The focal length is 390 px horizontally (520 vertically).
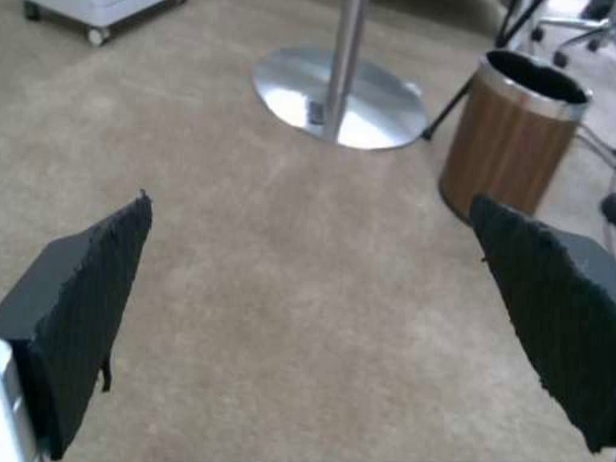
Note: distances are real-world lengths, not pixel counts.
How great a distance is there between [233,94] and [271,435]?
779mm

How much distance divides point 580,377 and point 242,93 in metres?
1.08

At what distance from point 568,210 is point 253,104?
2.711 feet

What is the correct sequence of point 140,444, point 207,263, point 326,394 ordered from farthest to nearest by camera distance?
point 207,263 > point 326,394 > point 140,444

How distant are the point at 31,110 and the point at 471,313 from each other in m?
0.99

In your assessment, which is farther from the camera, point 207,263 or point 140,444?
point 207,263

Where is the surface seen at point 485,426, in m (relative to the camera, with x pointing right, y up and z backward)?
(0.244, -0.202, -0.560)

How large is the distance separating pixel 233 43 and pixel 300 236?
0.80 m

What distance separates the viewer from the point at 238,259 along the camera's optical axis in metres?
0.68

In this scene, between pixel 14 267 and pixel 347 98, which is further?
pixel 347 98

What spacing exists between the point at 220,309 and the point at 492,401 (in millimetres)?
416

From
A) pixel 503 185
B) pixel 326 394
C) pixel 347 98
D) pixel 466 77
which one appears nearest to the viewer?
pixel 326 394

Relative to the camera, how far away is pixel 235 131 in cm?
95.6

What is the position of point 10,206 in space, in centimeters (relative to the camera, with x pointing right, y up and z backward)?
(-52.9, 3.2, -65.1)

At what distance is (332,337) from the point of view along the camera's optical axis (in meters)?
0.61

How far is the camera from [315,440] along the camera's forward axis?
0.50 meters

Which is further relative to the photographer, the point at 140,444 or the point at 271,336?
the point at 271,336

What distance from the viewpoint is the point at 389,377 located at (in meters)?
0.59

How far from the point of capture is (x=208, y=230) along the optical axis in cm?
71.5

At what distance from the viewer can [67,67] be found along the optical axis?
39.63 inches

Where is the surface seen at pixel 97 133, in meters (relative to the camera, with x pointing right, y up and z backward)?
(-0.477, 0.165, -0.841)

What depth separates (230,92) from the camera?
42.81 inches

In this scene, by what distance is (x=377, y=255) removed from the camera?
0.76m
